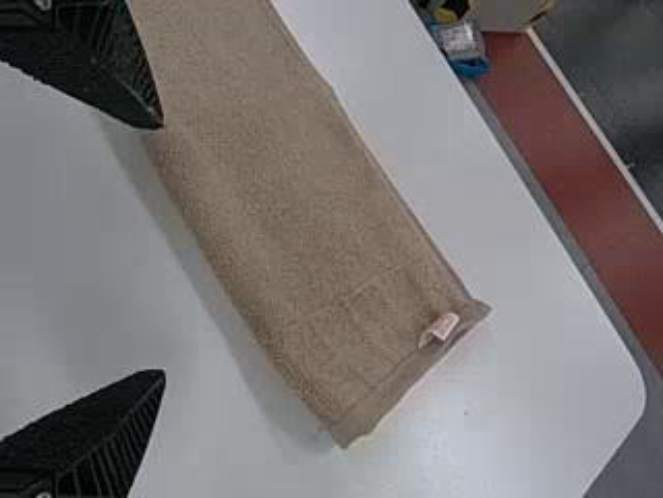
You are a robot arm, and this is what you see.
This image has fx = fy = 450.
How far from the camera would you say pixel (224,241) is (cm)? 26.4 centimetres
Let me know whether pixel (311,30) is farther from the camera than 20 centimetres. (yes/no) yes
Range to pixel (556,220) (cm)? 194.2 centimetres
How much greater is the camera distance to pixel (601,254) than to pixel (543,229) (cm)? 157.6 centimetres
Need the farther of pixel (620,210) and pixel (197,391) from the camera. pixel (620,210)
